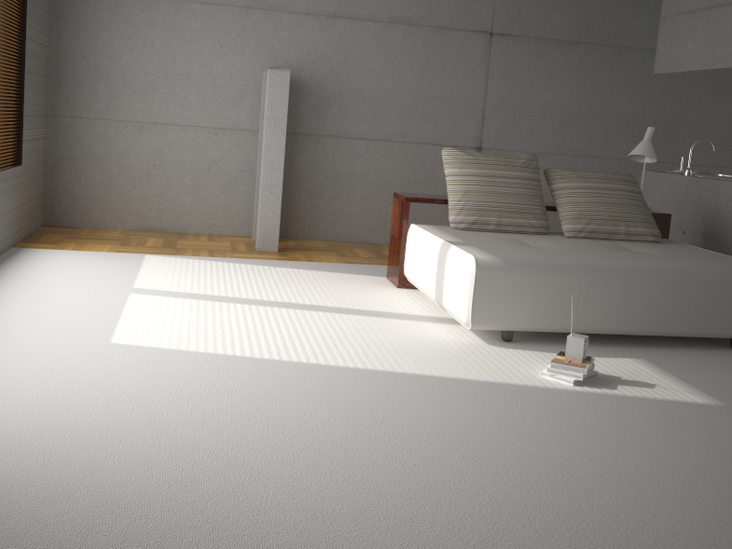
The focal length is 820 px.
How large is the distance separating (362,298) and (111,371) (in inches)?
94.2

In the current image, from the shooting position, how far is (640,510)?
289 cm

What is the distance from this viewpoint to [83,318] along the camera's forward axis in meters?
4.76

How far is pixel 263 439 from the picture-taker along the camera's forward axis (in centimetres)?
322

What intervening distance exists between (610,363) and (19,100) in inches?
233

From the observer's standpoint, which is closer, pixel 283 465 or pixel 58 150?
pixel 283 465

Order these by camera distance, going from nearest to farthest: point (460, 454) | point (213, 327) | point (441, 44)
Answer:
point (460, 454) < point (213, 327) < point (441, 44)

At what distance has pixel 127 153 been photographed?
8.13 metres

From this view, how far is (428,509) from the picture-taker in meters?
2.76

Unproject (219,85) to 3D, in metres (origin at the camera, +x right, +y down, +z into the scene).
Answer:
(-1.47, -1.91, 8.18)

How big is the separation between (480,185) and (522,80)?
10.1ft

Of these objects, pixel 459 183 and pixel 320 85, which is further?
pixel 320 85

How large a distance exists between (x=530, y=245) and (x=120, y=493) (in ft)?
12.0

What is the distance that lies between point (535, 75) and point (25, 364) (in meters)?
6.53

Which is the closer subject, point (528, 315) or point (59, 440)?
point (59, 440)

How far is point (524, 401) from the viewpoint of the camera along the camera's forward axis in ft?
13.0

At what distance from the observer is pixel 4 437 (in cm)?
303

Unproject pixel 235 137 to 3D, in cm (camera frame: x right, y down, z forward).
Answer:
(-133, -140, 831)

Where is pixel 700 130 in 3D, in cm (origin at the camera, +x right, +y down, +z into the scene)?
(378, -162, 929)

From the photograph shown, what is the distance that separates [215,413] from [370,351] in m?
1.31

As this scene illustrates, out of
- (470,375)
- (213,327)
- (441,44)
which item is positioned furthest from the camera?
(441,44)

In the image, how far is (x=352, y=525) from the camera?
2606mm

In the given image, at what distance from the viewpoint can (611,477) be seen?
3.15 m
